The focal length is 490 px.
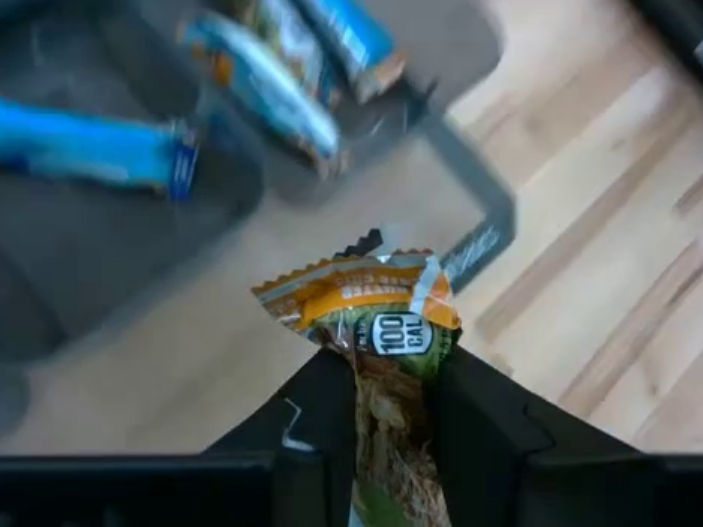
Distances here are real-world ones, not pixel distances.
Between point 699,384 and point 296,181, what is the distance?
31.1 centimetres

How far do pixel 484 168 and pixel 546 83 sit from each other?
8.9 centimetres

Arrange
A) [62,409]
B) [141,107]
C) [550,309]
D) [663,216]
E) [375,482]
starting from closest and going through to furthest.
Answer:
[375,482] < [62,409] < [141,107] < [550,309] < [663,216]

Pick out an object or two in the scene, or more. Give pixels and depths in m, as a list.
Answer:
- green-and-orange bar (378,331): 0.090 m

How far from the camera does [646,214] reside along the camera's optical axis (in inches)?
13.98

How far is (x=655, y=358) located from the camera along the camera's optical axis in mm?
335

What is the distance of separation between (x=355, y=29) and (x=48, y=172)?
19.8cm

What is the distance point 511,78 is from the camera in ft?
1.155

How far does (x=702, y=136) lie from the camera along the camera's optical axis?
38.0 cm

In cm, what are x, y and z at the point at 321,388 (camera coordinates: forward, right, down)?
(7.6, -0.5, 2.0)

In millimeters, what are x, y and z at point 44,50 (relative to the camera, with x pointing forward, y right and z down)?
(281, -181, -125)

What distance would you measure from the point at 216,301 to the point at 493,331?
17.4 cm

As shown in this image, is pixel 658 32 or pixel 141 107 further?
pixel 658 32

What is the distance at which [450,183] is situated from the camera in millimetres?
326

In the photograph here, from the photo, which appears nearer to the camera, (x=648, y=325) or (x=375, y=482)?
(x=375, y=482)

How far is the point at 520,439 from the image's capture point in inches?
2.40

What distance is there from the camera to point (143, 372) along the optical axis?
26.4 cm

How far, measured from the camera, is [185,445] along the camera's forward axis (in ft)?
0.860
